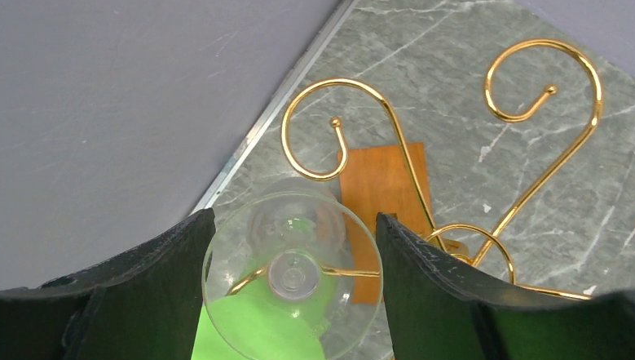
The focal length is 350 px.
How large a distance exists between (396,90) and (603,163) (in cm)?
30.6

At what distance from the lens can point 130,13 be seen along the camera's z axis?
21.5cm

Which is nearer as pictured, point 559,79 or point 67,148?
point 67,148

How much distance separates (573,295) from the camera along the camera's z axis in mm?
489

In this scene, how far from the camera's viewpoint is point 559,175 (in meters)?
0.496

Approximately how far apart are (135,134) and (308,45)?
1.052 feet

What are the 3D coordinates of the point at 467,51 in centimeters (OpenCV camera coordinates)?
(21.7, -18.6, 50.9)

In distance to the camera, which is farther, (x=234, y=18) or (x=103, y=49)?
(x=234, y=18)

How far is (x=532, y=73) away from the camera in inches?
19.83

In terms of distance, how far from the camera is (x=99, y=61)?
218 millimetres

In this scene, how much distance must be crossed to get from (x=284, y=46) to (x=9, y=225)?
35.6 centimetres

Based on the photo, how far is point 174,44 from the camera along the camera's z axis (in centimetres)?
27.0

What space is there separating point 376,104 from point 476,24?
18.7cm

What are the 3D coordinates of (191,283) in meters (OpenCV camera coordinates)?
(-0.043, 0.035, 0.118)

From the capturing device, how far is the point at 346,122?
20.20 inches

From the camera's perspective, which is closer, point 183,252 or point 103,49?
point 183,252

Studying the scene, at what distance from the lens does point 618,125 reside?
0.495 m
